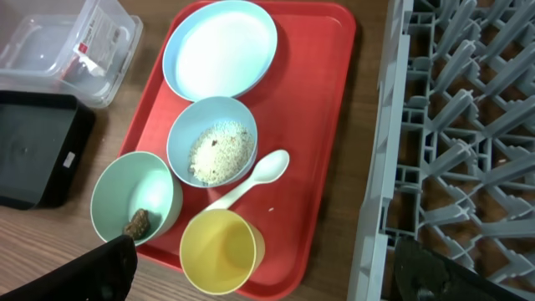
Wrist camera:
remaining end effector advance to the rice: 0.26 m
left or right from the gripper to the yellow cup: left
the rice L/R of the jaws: left
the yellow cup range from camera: 0.32 m
